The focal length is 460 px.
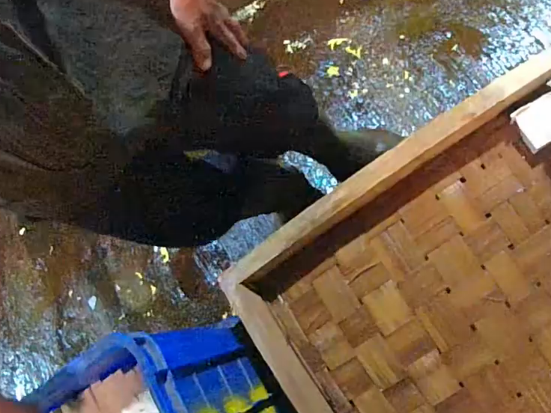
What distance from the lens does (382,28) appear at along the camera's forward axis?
1.18 m

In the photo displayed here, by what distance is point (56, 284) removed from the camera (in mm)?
1569

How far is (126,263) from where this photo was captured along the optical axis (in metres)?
1.44

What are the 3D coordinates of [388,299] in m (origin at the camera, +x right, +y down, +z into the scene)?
(0.131, 0.111, 0.528)

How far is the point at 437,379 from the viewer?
488mm

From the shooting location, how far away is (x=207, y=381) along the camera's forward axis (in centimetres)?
51.1

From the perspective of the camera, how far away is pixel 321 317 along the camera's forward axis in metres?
0.56

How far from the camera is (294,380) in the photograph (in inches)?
20.88

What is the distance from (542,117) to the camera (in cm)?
45.6

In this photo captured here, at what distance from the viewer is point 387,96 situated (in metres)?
1.15
